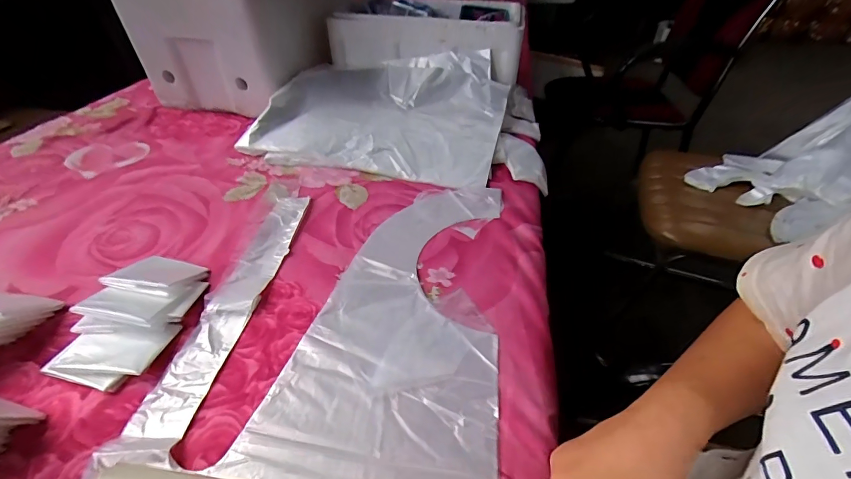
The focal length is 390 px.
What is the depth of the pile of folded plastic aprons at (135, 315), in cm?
39.8
